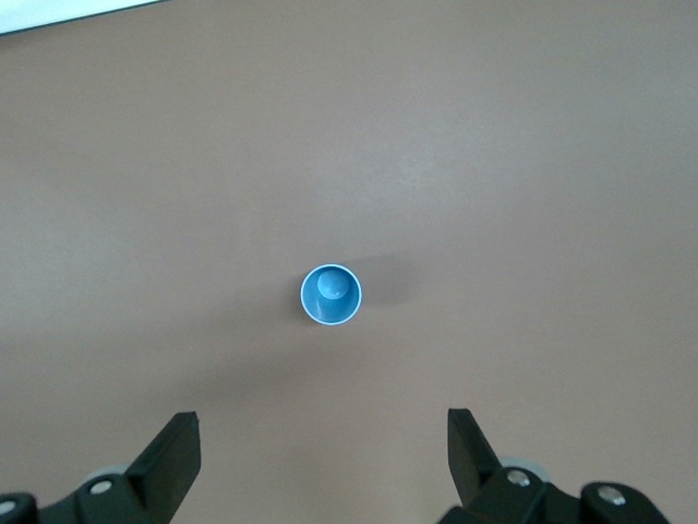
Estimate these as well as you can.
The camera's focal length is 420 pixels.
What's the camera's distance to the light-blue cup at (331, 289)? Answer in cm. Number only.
64.0
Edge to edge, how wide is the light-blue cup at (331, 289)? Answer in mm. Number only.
88
